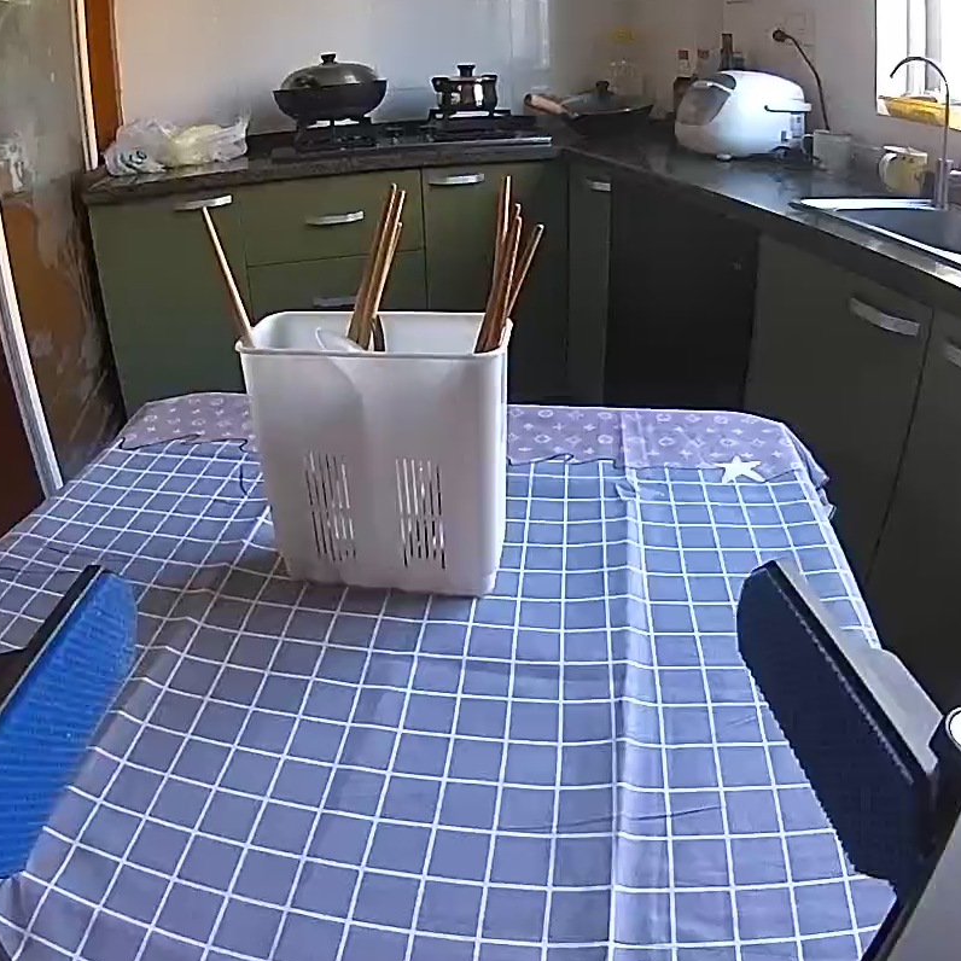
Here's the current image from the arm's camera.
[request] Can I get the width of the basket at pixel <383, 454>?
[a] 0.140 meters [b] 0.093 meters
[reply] a
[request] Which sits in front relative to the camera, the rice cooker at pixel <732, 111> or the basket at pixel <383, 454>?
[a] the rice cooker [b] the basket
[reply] b
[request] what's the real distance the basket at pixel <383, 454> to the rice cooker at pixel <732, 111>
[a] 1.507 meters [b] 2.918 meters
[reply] a
